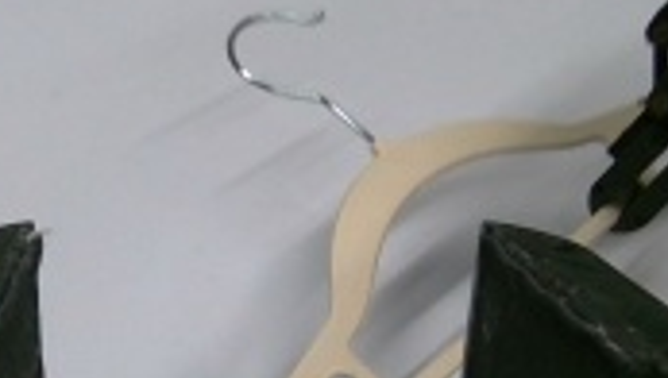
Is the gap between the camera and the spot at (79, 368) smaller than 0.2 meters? No
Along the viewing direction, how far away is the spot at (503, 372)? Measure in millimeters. 102 millimeters
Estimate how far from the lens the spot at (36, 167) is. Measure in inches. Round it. 14 inches
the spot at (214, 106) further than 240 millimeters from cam Yes
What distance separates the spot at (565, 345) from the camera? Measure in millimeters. 90 millimeters
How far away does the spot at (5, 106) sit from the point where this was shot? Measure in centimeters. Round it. 37 centimeters
